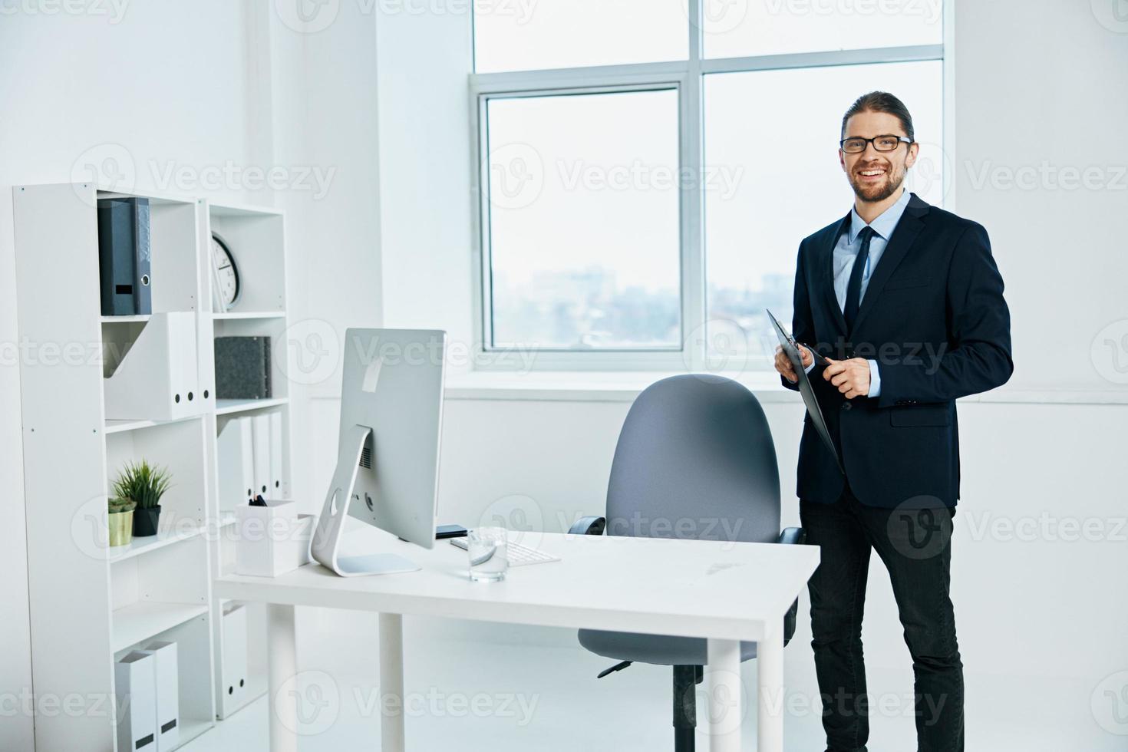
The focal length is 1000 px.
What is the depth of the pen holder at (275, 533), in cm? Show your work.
Edges: (236, 536), (312, 536)
Real size ≈ 15.5 cm
Size in pixels = 312 − 236 = 76 px
Distance from the camera = focal length × real size / size in pixels = 1000 × 15.5 / 76 = 203.9 cm
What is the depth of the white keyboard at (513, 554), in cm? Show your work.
Edges: (449, 540), (559, 560)
Real size ≈ 24.2 cm
Size in pixels = √((559 − 449)² + (560 − 540)²) = 112 px
Distance from the camera = focal length × real size / size in pixels = 1000 × 24.2 / 112 = 216.1 cm
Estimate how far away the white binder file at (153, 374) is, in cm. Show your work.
Edges: (156, 313), (156, 422)
Real size ≈ 30.6 cm
Size in pixels = 422 − 313 = 109 px
Distance from the camera = focal length × real size / size in pixels = 1000 × 30.6 / 109 = 280.7 cm
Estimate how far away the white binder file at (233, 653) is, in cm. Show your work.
Edges: (233, 602), (232, 714)
Real size ≈ 36.4 cm
Size in pixels = √((233 − 232)² + (714 − 602)²) = 112 px
Distance from the camera = focal length × real size / size in pixels = 1000 × 36.4 / 112 = 325.0 cm
